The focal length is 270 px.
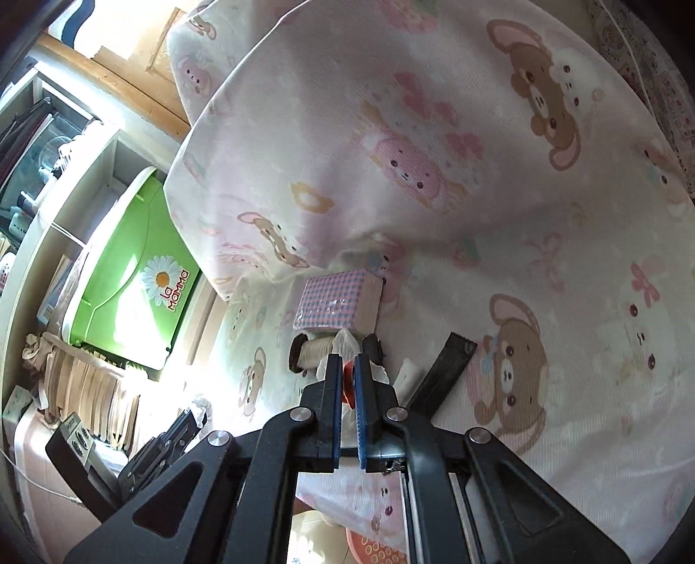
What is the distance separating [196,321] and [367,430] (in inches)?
22.04

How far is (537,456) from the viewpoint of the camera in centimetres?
9.5

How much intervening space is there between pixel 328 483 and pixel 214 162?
0.876ft

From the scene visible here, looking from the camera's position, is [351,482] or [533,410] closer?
[533,410]

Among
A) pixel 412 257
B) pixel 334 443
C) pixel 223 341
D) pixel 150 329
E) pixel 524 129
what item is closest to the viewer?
pixel 334 443

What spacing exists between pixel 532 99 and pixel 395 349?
18.9 cm

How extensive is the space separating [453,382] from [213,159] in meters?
0.23

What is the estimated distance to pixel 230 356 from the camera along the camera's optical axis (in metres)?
0.35

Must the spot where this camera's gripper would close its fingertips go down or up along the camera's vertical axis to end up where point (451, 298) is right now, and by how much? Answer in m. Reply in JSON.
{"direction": "up", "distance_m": 0.032}

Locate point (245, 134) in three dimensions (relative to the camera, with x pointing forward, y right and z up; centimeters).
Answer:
(14.8, -6.9, 10.7)

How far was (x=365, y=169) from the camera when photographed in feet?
0.50

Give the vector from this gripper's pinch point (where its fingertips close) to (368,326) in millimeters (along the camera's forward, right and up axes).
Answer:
(75, 15, 11)

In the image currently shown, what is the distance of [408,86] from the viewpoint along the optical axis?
0.10 meters

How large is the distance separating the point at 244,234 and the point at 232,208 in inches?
1.91

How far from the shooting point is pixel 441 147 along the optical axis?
0.422 feet

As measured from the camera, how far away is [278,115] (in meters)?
0.13

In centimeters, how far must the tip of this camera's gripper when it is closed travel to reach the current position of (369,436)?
5.9

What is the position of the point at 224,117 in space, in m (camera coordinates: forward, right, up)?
(0.136, -0.082, 0.117)

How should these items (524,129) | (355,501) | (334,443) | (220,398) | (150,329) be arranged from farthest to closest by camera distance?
(150,329), (220,398), (355,501), (524,129), (334,443)

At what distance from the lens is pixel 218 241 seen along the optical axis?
0.28 m

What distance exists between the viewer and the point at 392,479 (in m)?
0.14

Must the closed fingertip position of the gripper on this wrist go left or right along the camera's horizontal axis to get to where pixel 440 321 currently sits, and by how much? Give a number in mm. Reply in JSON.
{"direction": "right", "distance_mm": 63}

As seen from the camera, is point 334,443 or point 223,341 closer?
point 334,443

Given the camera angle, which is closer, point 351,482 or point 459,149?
point 459,149

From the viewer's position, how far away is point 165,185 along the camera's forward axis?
236 millimetres

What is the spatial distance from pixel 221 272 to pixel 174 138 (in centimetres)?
53.6

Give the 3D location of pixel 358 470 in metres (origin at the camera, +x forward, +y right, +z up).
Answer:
(0.159, 0.008, -0.127)
